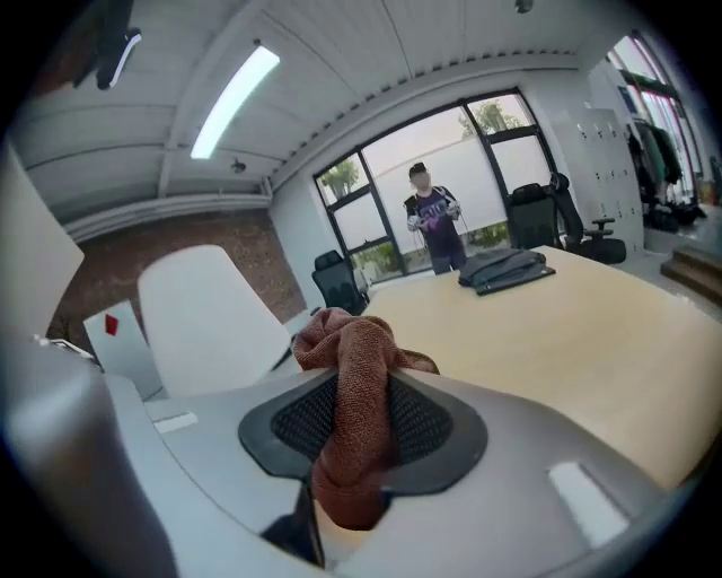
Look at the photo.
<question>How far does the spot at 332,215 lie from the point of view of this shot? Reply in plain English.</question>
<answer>The spot at 332,215 appears at a camera distance of 9.2 feet.</answer>
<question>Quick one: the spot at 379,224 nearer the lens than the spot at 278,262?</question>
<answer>Yes</answer>
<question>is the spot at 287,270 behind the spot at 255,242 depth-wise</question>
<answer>Yes</answer>
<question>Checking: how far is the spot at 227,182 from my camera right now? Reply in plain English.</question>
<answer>The spot at 227,182 lies at roughly 6.7 feet from the camera.</answer>
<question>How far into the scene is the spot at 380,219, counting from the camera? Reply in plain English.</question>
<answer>The estimated depth of the spot at 380,219 from the camera is 8.3 feet.</answer>
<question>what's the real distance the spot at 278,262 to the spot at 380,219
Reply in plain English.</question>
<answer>The real-world distance between the spot at 278,262 and the spot at 380,219 is approximately 6.7 feet.</answer>
